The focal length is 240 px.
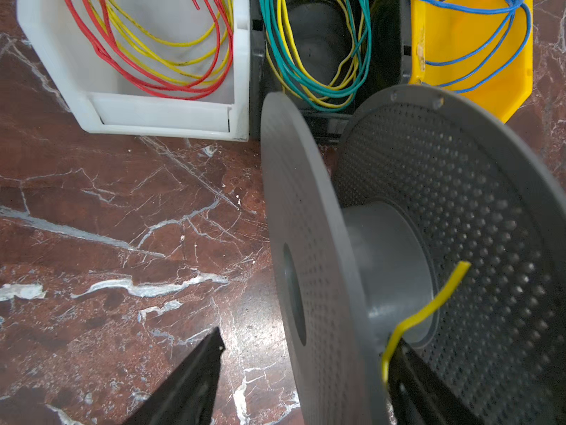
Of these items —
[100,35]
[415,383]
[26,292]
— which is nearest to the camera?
[415,383]

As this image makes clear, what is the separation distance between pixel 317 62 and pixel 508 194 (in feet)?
0.723

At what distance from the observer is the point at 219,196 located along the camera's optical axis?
0.763 feet

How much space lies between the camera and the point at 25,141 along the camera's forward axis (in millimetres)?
211

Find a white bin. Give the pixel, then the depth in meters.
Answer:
(166, 118), 0.189 meters

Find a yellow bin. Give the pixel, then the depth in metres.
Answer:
(500, 98), 0.209 metres

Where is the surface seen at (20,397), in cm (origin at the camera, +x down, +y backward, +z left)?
(14.1, -21.4, 21.3)

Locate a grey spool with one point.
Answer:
(460, 205)

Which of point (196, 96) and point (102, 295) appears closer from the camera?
point (196, 96)

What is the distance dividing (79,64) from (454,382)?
0.270 metres

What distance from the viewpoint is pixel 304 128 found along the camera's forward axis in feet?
0.272

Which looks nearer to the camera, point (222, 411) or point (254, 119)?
point (254, 119)

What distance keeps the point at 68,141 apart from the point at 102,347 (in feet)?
0.546

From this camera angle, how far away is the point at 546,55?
11.31 inches

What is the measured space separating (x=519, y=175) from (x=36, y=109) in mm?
317

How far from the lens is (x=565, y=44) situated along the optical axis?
292mm

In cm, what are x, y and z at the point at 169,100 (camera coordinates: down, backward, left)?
(-7.7, -18.2, 8.2)

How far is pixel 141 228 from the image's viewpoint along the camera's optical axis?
0.735ft

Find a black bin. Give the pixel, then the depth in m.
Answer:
[387,66], 0.189 m

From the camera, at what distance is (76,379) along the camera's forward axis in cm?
21.9

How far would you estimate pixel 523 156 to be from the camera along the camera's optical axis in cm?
6.7
